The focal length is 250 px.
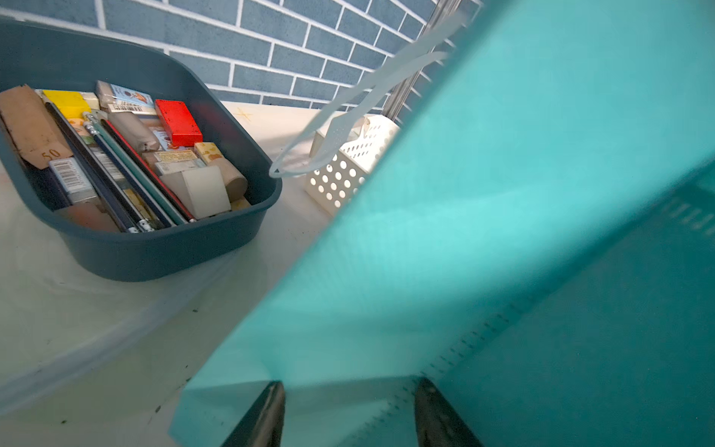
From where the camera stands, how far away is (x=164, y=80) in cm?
30.0

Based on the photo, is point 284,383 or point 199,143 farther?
point 199,143

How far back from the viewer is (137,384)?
151mm

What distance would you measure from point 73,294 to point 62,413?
7.2cm

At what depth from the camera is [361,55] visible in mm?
588

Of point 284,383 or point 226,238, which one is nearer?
point 284,383

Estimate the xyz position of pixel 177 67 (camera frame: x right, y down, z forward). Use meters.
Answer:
(-0.208, -0.167, 0.297)

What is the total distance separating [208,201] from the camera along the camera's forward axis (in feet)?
0.722

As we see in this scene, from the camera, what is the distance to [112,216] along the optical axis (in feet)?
0.627

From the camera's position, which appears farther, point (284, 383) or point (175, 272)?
point (175, 272)

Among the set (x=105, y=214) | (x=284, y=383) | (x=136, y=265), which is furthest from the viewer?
(x=105, y=214)

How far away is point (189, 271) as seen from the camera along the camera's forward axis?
21.4 cm

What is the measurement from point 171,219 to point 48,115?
144 mm

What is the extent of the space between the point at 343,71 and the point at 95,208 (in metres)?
0.523

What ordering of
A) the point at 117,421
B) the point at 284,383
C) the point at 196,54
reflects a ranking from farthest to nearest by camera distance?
the point at 196,54 > the point at 117,421 > the point at 284,383

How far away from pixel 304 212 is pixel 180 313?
0.568ft

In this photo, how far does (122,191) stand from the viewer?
0.666 ft

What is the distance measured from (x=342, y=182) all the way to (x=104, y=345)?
0.831 ft

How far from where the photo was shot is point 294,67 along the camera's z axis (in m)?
0.493

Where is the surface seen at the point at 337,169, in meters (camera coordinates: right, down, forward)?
(-0.026, -0.061, 0.320)

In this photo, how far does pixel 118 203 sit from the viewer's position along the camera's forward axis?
198mm

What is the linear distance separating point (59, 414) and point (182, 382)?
2.27 inches

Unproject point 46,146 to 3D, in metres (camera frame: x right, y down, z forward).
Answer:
(-0.248, -0.058, 0.199)
